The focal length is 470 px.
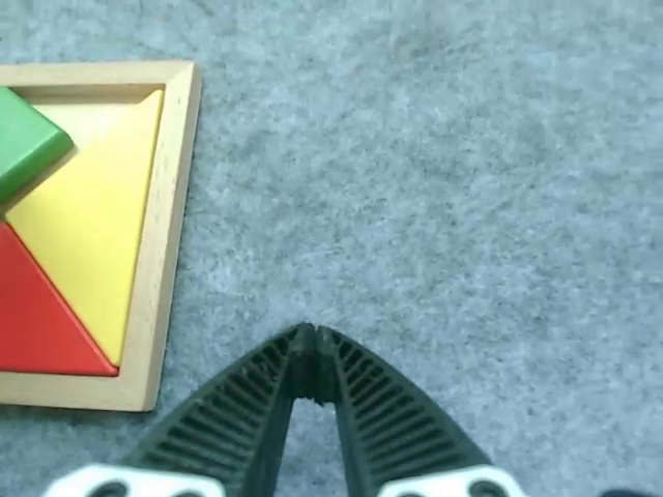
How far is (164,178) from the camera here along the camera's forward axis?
15.5 centimetres

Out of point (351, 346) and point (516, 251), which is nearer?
point (351, 346)

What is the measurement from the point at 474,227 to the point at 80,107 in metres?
0.148

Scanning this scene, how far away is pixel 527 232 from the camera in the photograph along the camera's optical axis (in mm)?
147

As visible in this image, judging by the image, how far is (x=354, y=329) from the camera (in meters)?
0.145

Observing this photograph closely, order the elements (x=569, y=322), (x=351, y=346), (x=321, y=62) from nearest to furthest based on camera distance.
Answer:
(x=351, y=346) → (x=569, y=322) → (x=321, y=62)

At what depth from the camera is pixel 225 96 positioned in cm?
17.0

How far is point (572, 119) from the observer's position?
0.154 meters

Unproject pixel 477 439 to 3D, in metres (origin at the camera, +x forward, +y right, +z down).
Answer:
(0.133, 0.038, 0.054)

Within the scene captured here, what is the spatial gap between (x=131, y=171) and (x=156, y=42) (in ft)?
0.191

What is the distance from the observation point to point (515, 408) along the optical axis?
134 millimetres

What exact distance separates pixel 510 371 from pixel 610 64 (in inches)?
4.27

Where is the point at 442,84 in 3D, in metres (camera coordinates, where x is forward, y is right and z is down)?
(0.163, 0.034, -0.057)

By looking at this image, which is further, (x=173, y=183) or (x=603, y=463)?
(x=173, y=183)

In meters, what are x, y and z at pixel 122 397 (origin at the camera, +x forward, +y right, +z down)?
(0.138, -0.065, 0.044)

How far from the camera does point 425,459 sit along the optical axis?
0.083 m

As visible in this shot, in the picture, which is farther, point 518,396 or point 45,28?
point 45,28

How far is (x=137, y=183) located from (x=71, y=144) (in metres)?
0.032

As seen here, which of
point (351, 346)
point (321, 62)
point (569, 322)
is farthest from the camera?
point (321, 62)

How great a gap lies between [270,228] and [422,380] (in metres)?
0.068

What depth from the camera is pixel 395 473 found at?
8.0 centimetres

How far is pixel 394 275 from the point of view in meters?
0.148
